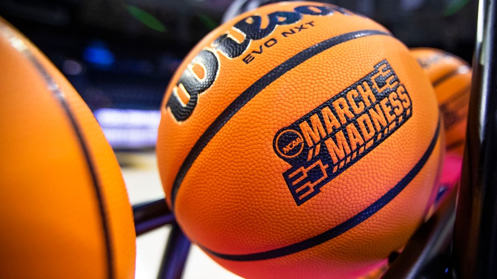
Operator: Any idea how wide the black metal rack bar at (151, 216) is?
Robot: ~1.1 inches
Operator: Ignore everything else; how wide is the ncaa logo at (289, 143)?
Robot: ~0.9 inches
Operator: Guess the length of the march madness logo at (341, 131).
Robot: ~4.4 inches
